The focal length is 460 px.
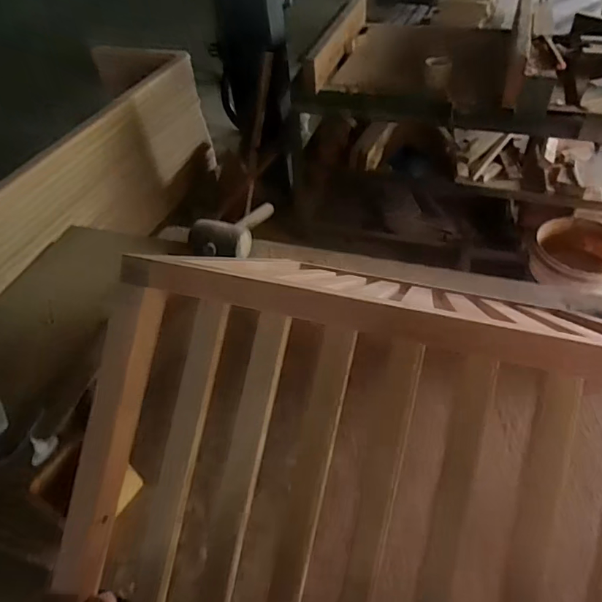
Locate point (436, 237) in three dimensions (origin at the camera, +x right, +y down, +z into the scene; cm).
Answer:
(62.9, -29.7, 214.6)

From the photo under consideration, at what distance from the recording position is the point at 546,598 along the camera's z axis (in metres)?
0.38

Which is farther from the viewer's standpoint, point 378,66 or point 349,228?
point 349,228

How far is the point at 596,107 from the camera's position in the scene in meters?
1.49

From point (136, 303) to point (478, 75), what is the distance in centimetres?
135.4

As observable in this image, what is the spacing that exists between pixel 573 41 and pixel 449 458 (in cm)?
178.5

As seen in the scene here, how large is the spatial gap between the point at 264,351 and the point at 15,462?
0.57m

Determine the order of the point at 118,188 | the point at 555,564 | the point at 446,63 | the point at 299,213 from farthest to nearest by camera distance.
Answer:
the point at 299,213 > the point at 118,188 > the point at 446,63 > the point at 555,564

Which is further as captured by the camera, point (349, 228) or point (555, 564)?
point (349, 228)

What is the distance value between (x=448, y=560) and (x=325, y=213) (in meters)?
1.72

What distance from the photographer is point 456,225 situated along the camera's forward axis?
2.11 meters

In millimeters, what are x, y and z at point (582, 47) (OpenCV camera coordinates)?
(946, -853, 1555)

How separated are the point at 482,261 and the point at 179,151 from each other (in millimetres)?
1378

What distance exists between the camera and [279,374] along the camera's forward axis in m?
0.47

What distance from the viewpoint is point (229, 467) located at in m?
0.47

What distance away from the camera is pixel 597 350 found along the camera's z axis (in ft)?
1.21

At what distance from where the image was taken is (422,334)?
41.3 cm

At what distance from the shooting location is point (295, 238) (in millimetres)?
2065

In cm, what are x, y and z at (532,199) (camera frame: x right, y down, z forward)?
(83.6, -36.7, 166.8)

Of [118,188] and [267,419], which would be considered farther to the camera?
[118,188]

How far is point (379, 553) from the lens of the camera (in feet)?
1.37

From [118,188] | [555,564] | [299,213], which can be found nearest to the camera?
[555,564]

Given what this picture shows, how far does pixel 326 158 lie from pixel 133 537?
1.58 meters
